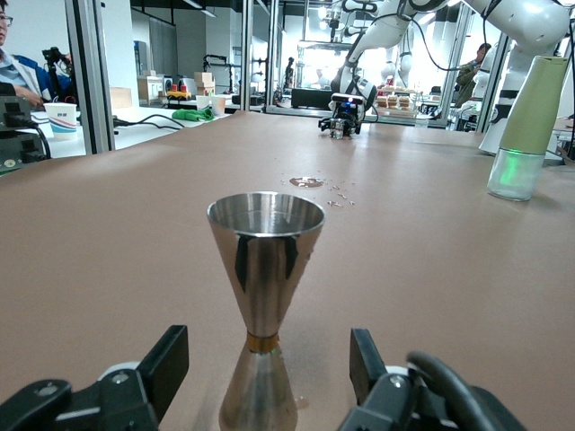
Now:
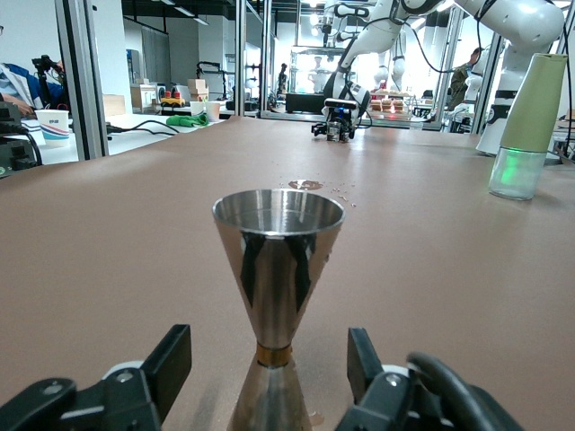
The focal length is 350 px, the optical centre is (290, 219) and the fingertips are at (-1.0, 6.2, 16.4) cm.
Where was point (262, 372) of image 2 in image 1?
[252, 358]
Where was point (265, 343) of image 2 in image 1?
[255, 333]
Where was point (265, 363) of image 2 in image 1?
[254, 350]
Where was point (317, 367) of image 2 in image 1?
[306, 357]
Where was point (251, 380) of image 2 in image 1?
[241, 366]
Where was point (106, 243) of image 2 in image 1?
[110, 237]
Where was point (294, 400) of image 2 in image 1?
[280, 384]
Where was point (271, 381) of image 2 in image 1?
[260, 366]
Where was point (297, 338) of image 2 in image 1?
[288, 330]
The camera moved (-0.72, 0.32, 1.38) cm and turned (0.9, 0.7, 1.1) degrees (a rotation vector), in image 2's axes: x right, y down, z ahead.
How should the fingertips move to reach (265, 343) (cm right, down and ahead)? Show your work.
Same point in image 1: (255, 333)
Lens distortion: small, but there's too little parallax to triangulate reliably
Estimated depth ≈ 14.1 cm
Right of the camera = (x − centre x) × depth / focal length = (265 − 290) × 14.1 / 350 = -1.0 cm
Down from the camera = (y − centre y) × depth / focal length = (343 − 219) × 14.1 / 350 = 5.0 cm
Offset = (right, down, depth) − fingertips = (-1.0, 5.0, 14.1) − (-1.0, 6.2, 16.4) = (0.0, -1.2, -2.3) cm
Would the fingertips close on that exact spot? maybe
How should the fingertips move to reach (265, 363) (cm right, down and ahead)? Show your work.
Same point in image 1: (254, 350)
Lens distortion: small
Corrected for the turn = (254, 350) rotated by (-0.9, -0.7, -1.1) degrees = (252, 357)
Disparity in x = 252 − 265 = -13 px
Pixels from centre = 252 − 290 = -38 px
Depth = (focal length × move right − pixels from centre × move ahead) / disparity = (350 × (-0.72) − (-38) × 1.38) / (-13) = (-252 − (-52.44)) / (-13) = -199.56 / (-13) = 15.4 cm
Right of the camera = (x − centre x) × depth / focal length = (265 − 290) × 15.4 / 350 = -1.1 cm
Down from the camera = (y − centre y) × depth / focal length = (363 − 219) × 15.4 / 350 = 6.3 cm
Offset = (right, down, depth) − fingertips = (-1.1, 6.3, 15.4) − (-1.0, 6.2, 16.4) = (-0.1, 0.1, -1.0) cm
Would the fingertips close on that exact spot? yes
